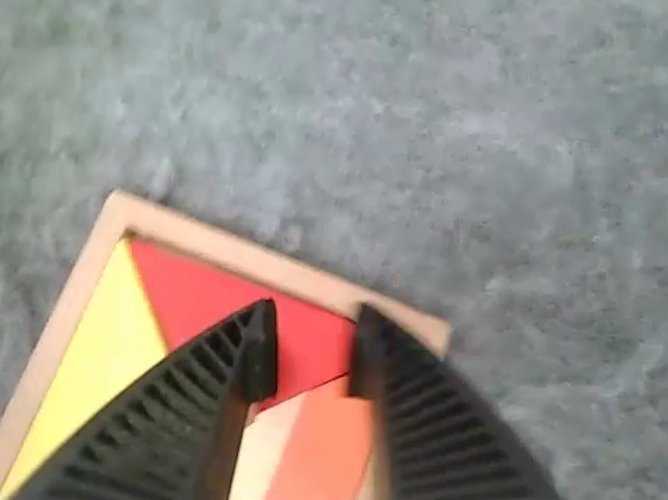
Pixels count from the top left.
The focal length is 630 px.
* **depth at pixel (282,317):** 8.1 in.
* **3D distance between pixel (318,432) and pixel (423,280):** 2.3 in.
* **point-to-point distance pixel (111,429)–pixel (163,454):** 0.4 in.
* **pixel (163,454) camera depth:** 3.5 in.
* **distance camera to pixel (207,13):** 9.2 in.
* **pixel (318,432) or pixel (111,429) in front:** Pixel (111,429).
